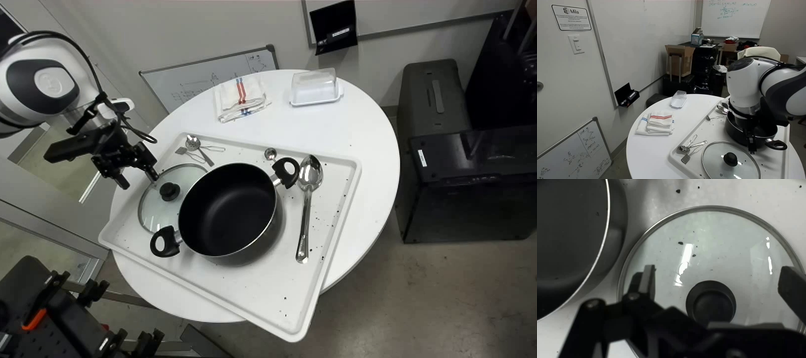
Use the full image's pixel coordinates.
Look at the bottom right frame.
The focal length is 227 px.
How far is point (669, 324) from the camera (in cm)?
9.0
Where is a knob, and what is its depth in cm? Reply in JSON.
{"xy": [712, 304], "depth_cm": 24.7}
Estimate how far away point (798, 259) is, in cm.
29.2
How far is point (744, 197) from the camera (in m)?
0.301
